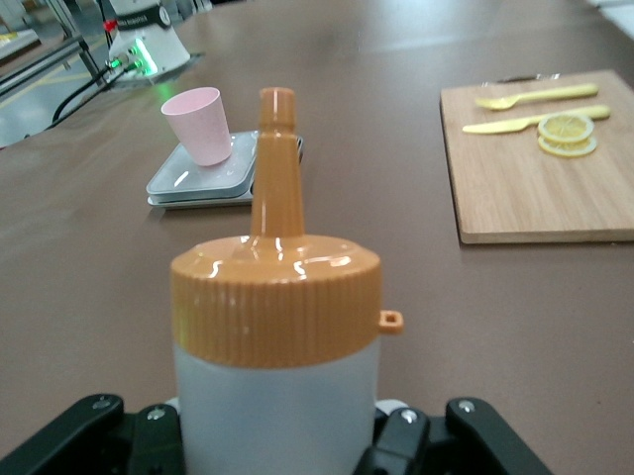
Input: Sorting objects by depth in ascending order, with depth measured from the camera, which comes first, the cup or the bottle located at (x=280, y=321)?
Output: the bottle
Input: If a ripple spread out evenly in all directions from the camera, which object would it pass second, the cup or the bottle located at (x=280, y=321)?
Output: the cup
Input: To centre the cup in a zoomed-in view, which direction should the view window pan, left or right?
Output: left
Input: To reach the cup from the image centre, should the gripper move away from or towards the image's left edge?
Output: towards
